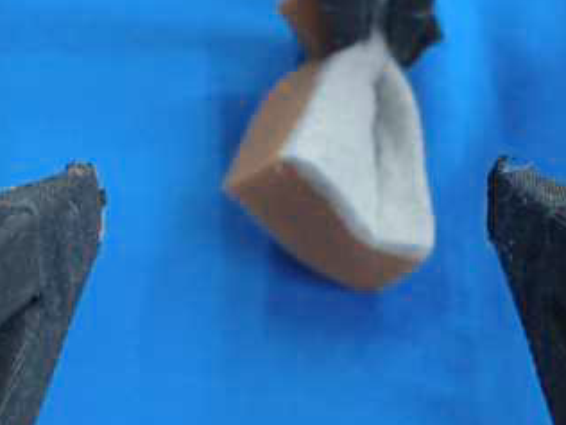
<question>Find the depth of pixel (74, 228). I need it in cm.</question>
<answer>Approximately 15.3cm.</answer>
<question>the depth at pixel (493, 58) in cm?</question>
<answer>I'd estimate 36.6cm.</answer>
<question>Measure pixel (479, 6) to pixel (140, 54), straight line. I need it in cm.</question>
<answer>Just about 11.3cm.</answer>
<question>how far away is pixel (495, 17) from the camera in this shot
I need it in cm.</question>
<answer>I'd say 37.4cm.</answer>
